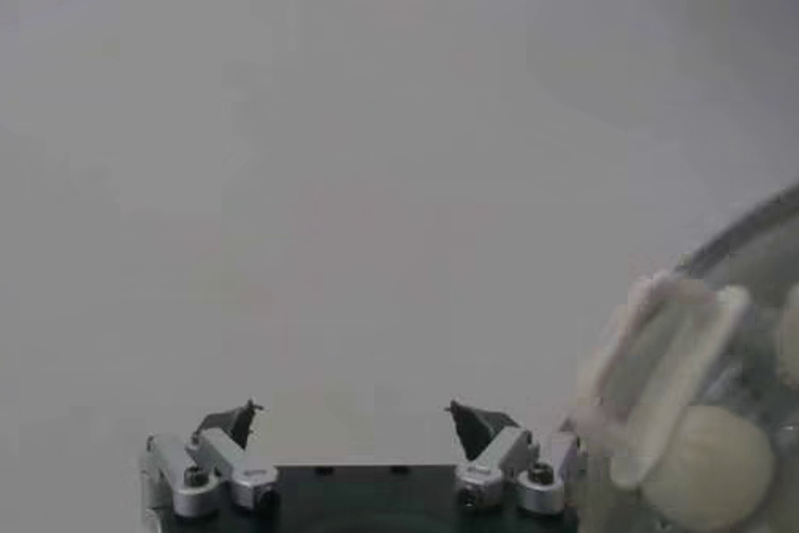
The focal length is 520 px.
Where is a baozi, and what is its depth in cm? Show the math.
Position in the image: (704, 467)
Endpoints: (681, 525), (747, 418)
Span in pixels = sqrt((747 - 681)^2 + (525 - 418)^2) = 126 px
True span: about 7.5 cm
Distance = focal length * true span / span in pixels = 520 * 7.5 / 126 = 31.0 cm
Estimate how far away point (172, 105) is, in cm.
57.1
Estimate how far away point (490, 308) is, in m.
0.558
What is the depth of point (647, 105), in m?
0.615
